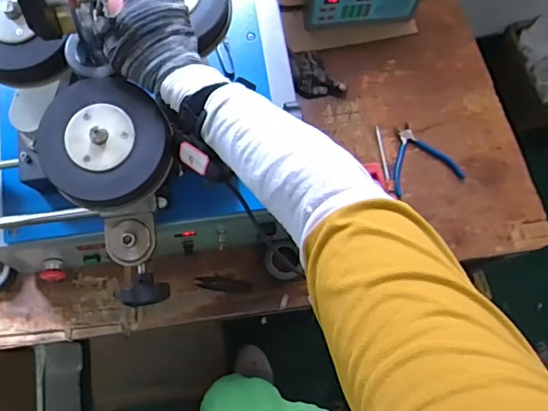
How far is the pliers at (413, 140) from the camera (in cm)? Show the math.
Edges: (392, 175), (465, 175)
True span parallel to the image plane ≈ 14.0 cm
Span in the image = 465 - 392 = 73 px
Focal length ≈ 480 px
Distance from the camera = focal length * true span / span in the image = 480 * 14.0 / 73 = 92.1 cm
